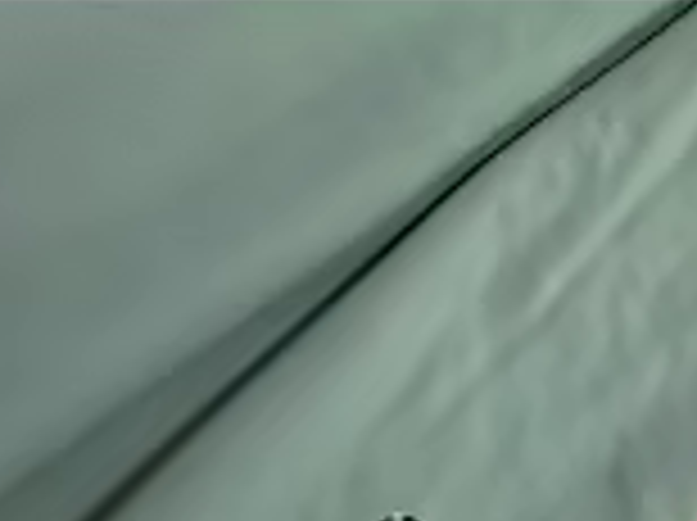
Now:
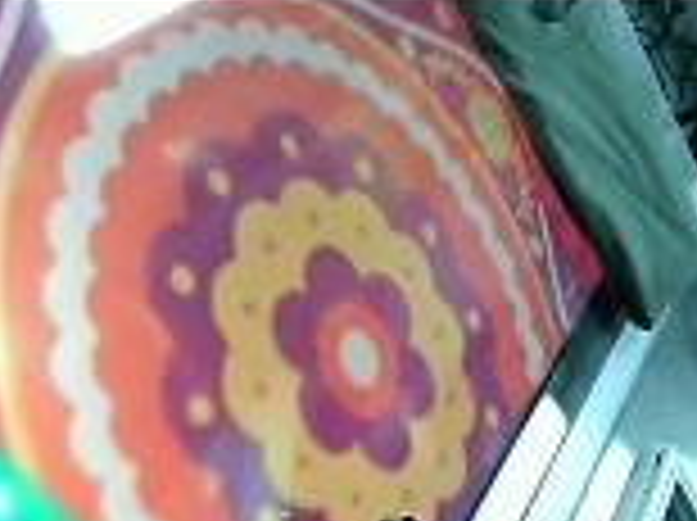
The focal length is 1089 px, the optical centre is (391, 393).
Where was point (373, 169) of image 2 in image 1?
out of view
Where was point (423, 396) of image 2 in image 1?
out of view
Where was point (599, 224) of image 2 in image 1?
out of view
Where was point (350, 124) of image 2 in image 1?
out of view
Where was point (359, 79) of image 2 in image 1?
out of view
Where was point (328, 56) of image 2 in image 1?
out of view
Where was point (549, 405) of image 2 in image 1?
out of view
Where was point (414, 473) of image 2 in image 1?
out of view
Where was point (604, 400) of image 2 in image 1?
out of view
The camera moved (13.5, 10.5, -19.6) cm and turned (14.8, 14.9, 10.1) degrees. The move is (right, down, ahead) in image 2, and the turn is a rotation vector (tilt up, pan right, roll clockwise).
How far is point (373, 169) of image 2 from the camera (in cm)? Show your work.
Same point in image 1: out of view, so can't triangulate
Depth ≈ 67.1 cm
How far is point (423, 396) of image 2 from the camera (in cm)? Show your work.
Same point in image 1: out of view, so can't triangulate
Depth ≈ 66.2 cm
